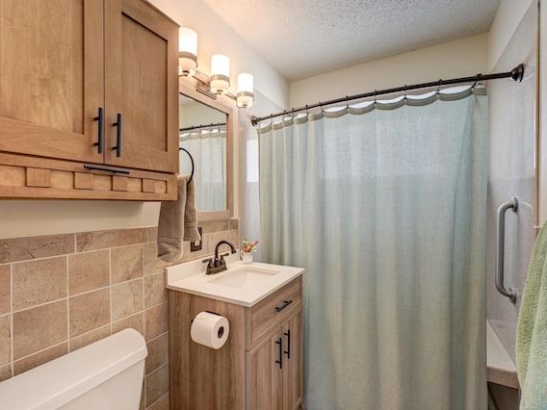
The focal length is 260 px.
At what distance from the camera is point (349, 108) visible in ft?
5.54

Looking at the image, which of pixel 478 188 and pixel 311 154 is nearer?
pixel 478 188

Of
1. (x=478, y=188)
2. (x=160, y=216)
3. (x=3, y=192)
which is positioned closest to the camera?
(x=3, y=192)

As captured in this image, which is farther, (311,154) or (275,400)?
(311,154)

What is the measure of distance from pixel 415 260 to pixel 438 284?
0.16 meters

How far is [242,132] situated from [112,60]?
1159mm

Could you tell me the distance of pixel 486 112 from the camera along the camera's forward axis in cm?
139

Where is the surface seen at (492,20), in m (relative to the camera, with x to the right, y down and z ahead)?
(1.42, -1.20, 1.79)

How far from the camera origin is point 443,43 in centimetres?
204

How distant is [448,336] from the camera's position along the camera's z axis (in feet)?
4.83

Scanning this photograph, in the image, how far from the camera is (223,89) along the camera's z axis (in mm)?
1531

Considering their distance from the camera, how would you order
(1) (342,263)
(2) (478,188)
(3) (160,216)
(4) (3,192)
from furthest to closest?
(1) (342,263) > (2) (478,188) > (3) (160,216) > (4) (3,192)

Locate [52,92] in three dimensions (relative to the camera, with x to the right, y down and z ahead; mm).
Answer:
(-579, -294, 659)

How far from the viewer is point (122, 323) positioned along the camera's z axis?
43.7 inches

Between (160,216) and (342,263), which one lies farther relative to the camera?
(342,263)

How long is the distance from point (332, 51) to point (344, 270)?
65.5 inches

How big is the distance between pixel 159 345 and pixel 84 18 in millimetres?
1341

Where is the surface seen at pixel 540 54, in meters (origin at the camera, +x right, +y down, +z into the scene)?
(1.05, -0.59, 1.10)

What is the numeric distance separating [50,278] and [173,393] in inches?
33.3

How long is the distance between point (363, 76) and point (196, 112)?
1.53 metres

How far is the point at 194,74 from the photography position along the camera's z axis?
1.39 metres

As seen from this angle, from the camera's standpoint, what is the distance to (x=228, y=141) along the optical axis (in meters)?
1.76

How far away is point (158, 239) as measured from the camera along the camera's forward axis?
3.76 feet
